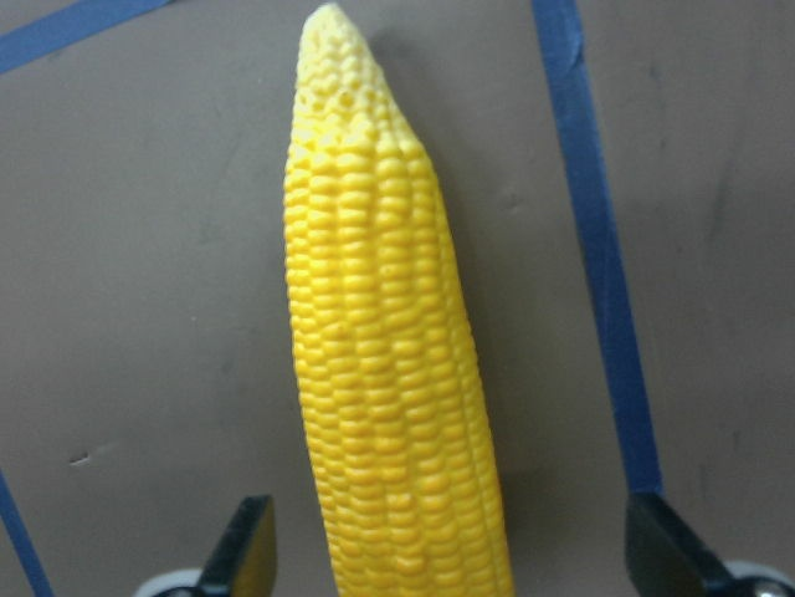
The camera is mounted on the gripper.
Prompt: Is the corn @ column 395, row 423 leftward or rightward of the gripper?
Response: Left.

